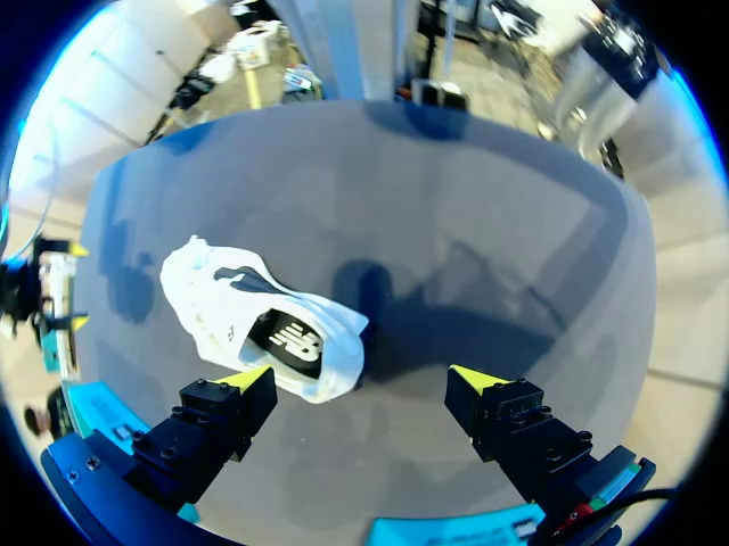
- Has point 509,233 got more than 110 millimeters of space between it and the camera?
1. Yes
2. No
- 1
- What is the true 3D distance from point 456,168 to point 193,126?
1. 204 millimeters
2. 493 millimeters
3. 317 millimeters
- 2
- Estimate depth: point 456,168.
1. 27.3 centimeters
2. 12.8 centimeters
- 1
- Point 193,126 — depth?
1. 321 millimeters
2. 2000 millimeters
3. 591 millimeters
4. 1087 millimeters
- 1
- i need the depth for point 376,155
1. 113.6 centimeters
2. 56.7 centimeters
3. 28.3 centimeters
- 3
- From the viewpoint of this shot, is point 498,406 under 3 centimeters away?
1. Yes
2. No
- 2
